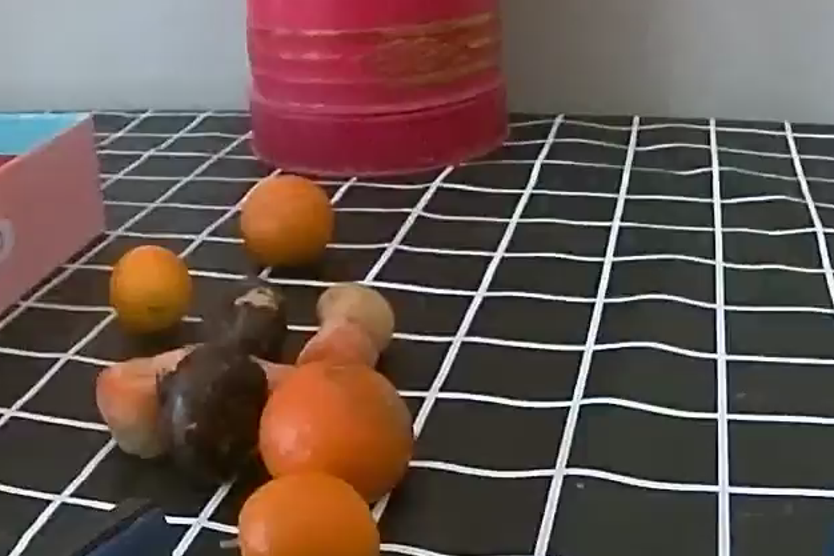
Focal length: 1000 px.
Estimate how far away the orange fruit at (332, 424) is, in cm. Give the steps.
Real span ≈ 4.0 cm
Edges: (267, 407), (412, 445)
Span in the image = √((412 − 267)² + (445 − 407)²) = 150 px
Depth = focal length × real span ÷ span in the image = 1000 × 4.0 ÷ 150 = 26.7 cm
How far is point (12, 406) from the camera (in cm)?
31.3
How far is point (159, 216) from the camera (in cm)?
47.5
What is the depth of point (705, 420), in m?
0.303
